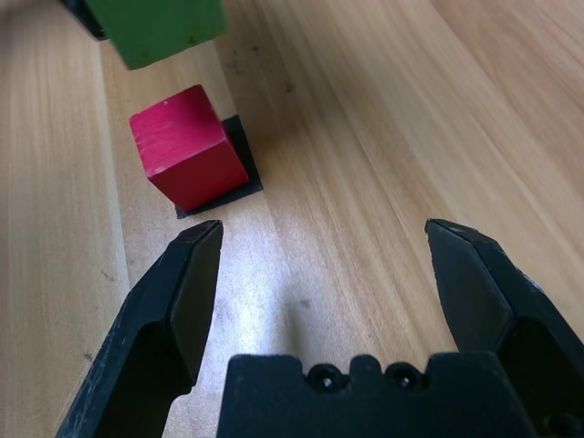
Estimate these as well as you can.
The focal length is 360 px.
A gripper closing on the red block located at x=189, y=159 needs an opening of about 40 millimeters.
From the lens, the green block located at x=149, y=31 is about 118 millimeters away.
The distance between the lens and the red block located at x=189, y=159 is 161 millimeters.
